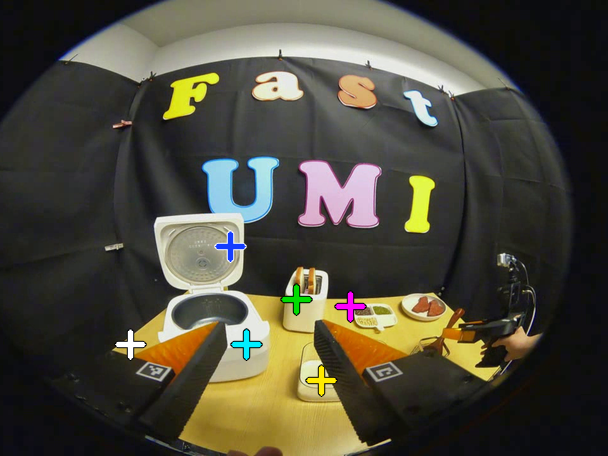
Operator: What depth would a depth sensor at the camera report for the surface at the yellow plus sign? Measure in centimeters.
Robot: Approx. 33.8 centimeters.
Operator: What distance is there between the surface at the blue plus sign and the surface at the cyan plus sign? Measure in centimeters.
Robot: Approx. 31.5 centimeters.
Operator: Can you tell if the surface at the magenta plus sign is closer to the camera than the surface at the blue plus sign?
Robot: Nope.
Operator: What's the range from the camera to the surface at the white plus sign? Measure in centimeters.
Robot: Approx. 33.6 centimeters.
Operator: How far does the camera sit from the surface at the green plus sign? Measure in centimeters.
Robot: Approx. 55.5 centimeters.
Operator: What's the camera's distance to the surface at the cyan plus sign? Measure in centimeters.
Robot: Approx. 29.5 centimeters.
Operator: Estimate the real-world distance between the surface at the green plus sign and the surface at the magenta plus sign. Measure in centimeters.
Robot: Approx. 31.7 centimeters.
